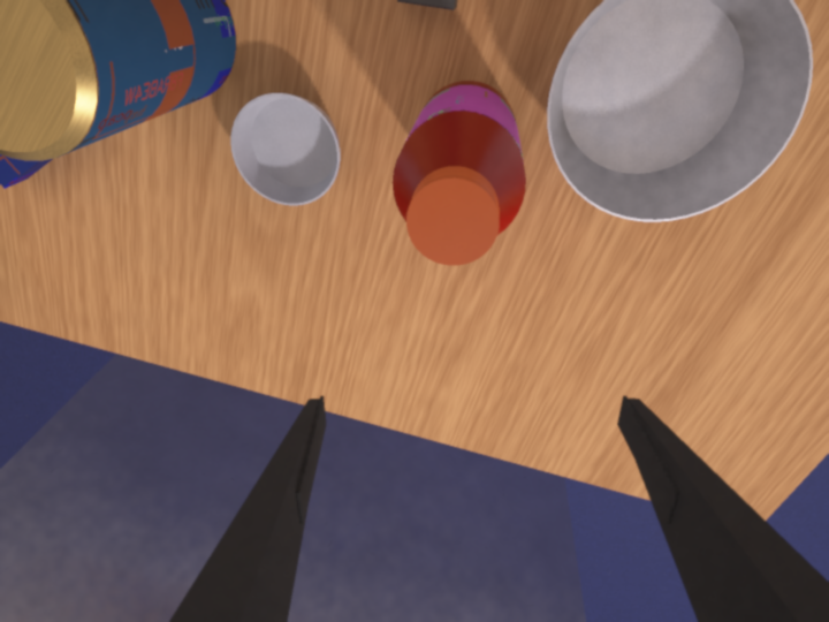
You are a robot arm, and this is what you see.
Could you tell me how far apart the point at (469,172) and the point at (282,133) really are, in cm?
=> Approx. 15.0 cm
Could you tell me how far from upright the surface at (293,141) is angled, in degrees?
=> Approx. 90 deg
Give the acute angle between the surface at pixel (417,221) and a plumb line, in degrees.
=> Approx. 90 deg
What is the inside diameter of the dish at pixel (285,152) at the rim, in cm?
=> Approx. 5.4 cm
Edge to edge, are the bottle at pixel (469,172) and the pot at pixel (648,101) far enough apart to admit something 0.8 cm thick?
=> Yes
